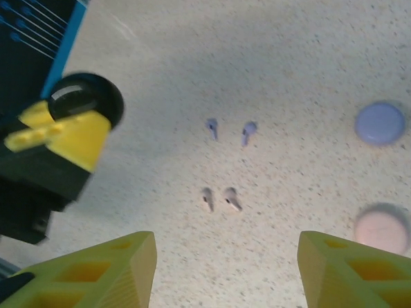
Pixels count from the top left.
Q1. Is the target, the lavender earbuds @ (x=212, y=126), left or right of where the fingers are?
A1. Left.

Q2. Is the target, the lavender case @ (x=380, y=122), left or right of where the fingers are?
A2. Right.

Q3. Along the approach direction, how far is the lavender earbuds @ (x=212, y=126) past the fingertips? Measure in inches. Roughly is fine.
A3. 12 inches.

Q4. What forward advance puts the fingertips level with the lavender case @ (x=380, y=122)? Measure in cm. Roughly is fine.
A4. 21 centimeters.

